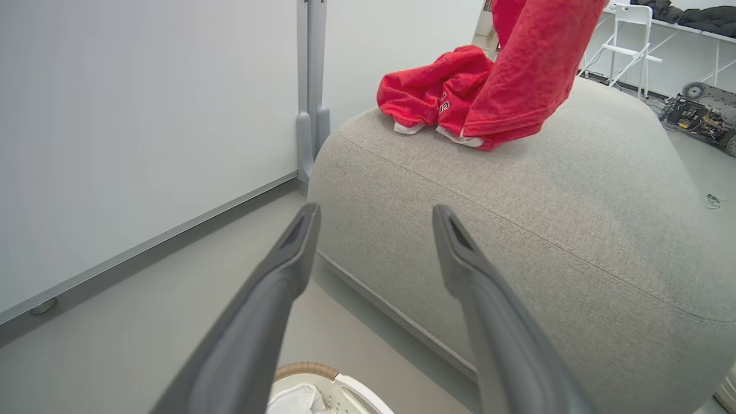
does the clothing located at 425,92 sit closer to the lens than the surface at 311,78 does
yes
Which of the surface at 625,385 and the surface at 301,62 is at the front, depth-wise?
the surface at 625,385
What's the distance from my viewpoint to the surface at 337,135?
0.438 m
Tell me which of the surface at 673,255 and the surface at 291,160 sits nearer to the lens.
the surface at 673,255
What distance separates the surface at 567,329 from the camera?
0.281 m
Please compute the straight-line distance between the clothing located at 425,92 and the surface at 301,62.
0.369 m
